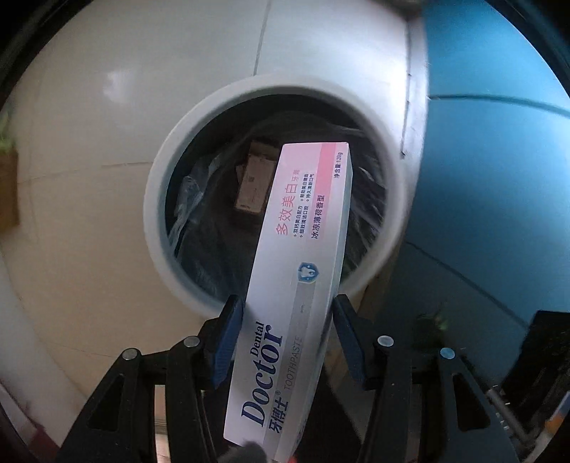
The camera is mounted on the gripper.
Point to a toothpaste box, then give the depth in centimeters.
Answer: [299, 271], 10.5cm
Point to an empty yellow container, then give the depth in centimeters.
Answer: I don't see any empty yellow container in this image.
